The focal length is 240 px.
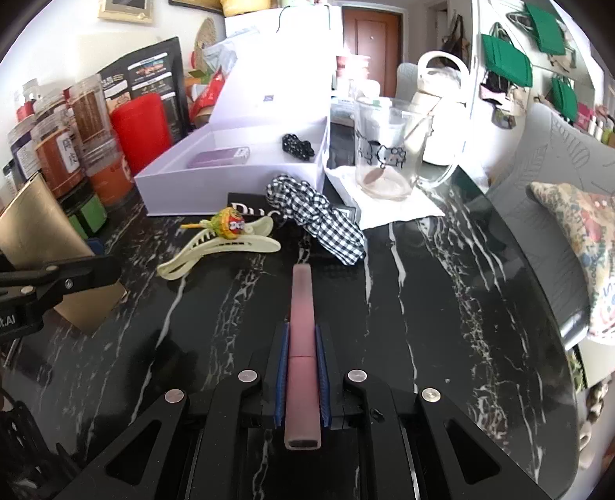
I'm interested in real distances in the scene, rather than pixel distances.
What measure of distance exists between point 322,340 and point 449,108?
36.9 centimetres

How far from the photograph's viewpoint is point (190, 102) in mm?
504

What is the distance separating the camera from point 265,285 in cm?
18.3

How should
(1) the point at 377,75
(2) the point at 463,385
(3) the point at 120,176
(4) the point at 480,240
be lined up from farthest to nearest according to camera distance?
1. (1) the point at 377,75
2. (3) the point at 120,176
3. (4) the point at 480,240
4. (2) the point at 463,385

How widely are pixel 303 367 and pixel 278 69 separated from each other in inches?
20.60

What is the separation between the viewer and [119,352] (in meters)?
0.135

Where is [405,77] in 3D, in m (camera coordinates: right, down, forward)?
(0.368, -0.652, 0.680)

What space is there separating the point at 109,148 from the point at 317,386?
0.395 meters

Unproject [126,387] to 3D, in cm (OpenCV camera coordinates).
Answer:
(-13.0, 9.7, 11.6)

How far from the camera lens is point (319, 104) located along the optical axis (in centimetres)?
36.2

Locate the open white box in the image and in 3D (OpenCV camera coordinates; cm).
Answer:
[228, 185], at (-7.8, -6.6, 22.7)

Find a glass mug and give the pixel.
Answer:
(389, 154)

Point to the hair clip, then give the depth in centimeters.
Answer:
(216, 248), 20.1 centimeters

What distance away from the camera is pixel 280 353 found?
3.52 inches

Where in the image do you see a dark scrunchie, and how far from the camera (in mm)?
(300, 147), 325 mm

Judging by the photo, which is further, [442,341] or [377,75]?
[377,75]

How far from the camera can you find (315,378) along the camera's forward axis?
0.275 ft

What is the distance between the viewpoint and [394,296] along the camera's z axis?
17.2 centimetres

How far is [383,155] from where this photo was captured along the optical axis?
0.217 meters

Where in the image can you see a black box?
(244,206)

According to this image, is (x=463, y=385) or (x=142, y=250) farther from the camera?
(x=142, y=250)

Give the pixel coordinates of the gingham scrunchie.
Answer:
(317,218)

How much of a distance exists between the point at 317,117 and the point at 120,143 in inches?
13.21
